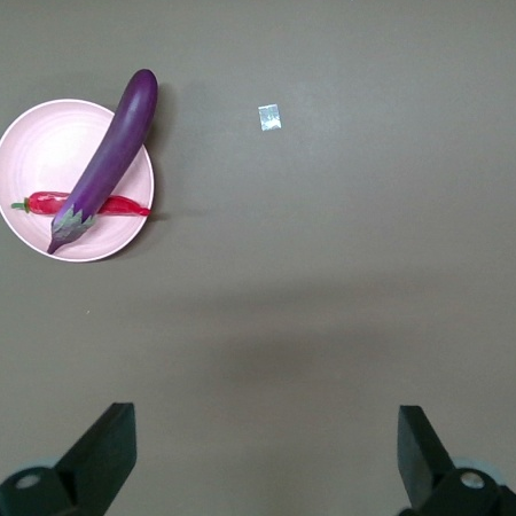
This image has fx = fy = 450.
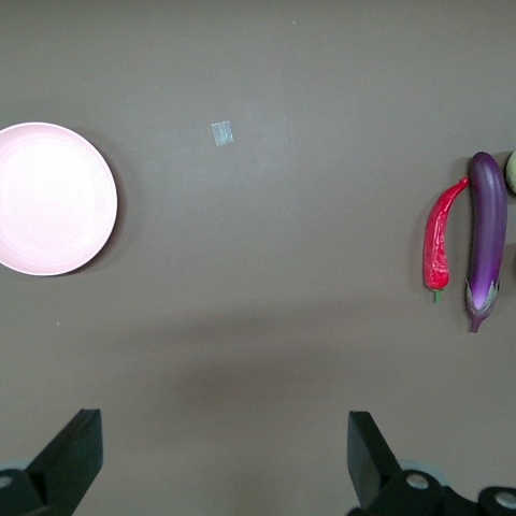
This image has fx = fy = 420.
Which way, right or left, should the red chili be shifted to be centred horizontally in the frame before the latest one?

right

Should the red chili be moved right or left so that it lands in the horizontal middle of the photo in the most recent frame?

left

